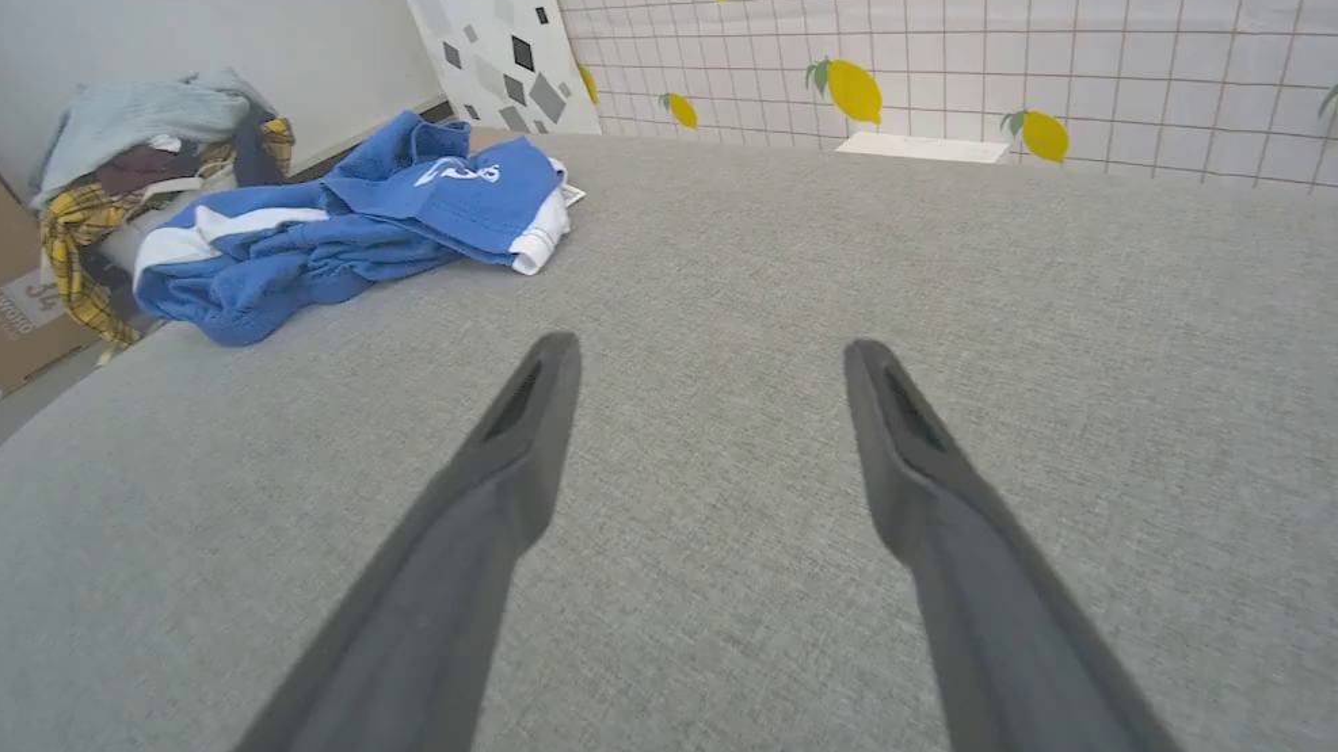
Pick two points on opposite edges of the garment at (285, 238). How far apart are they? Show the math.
True size ~ 25.4 cm
Endpoints: (135, 275), (559, 171)
Size in the image = sqrt((559 - 135)**2 + (275 - 171)**2) = 437 px
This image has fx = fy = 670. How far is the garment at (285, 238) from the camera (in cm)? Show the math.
Distance from the camera = focal length * true size / size in the image = 670 * 25.4 / 437 = 38.9 cm
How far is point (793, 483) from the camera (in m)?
0.21
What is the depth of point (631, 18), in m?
1.12
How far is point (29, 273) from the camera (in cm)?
141.3
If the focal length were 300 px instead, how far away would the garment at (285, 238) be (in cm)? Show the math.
Distance from the camera = focal length * true size / size in the image = 300 * 25.4 / 437 = 17.4 cm
